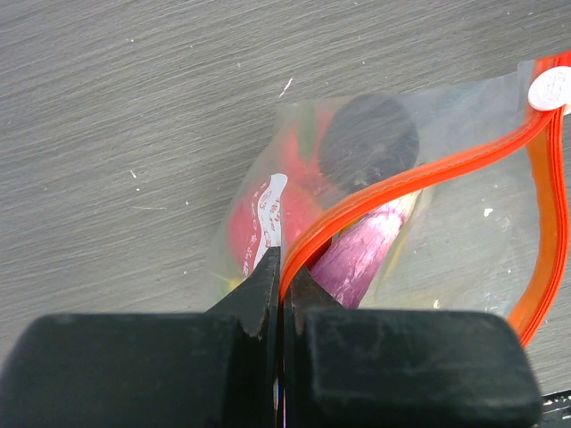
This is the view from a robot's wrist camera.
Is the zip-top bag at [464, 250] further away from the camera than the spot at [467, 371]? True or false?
True
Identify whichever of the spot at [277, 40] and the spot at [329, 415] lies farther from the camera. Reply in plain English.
Of the spot at [277, 40] and the spot at [329, 415], the more remote from the camera is the spot at [277, 40].
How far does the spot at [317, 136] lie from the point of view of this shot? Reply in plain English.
By my estimate, the spot at [317, 136] is 14.1 inches from the camera.
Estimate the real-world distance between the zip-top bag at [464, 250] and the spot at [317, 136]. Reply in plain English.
The estimated distance from the spot at [317, 136] to the zip-top bag at [464, 250] is 7.4 inches.
